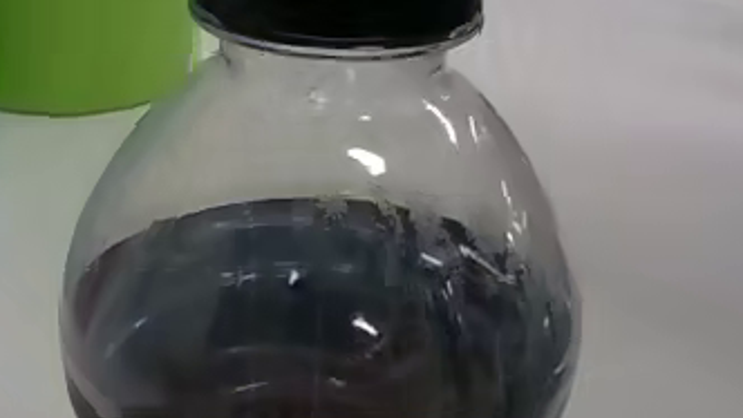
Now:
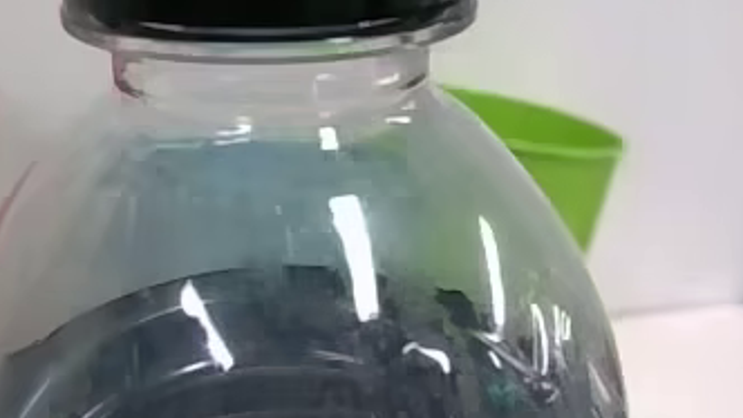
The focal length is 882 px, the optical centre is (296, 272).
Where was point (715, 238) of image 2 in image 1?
out of view
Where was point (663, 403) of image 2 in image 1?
hidden
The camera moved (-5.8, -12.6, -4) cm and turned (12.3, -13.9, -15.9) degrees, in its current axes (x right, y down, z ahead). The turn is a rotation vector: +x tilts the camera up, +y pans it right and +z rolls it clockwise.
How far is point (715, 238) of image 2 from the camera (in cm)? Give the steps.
In image 1: out of view, so can't triangulate
Depth ~ 86.0 cm
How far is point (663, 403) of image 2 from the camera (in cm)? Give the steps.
In image 1: hidden, so can't triangulate
Depth ~ 70.2 cm
